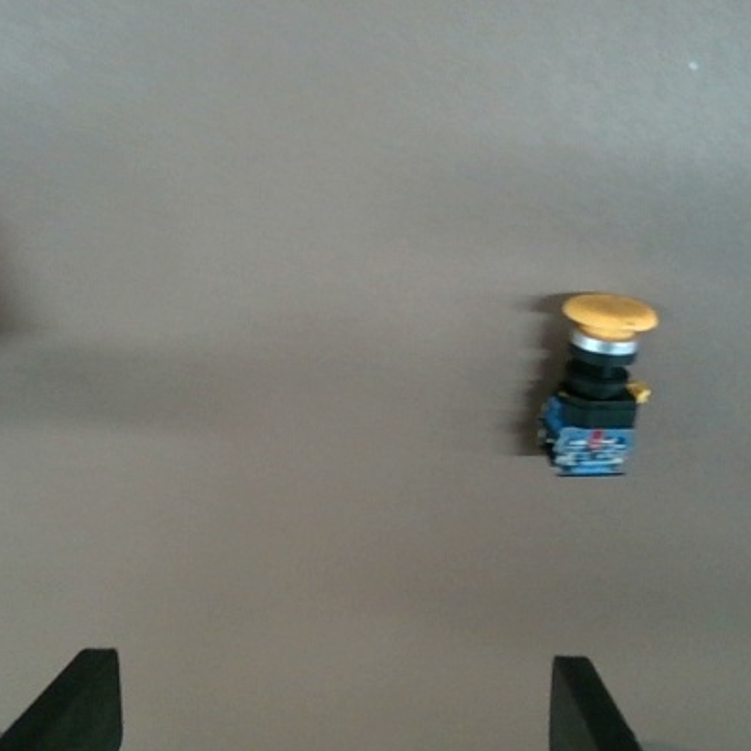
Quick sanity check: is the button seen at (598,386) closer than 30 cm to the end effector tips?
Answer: Yes.
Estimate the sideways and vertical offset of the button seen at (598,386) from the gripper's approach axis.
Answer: Right by 10.3 cm, up by 6.2 cm.
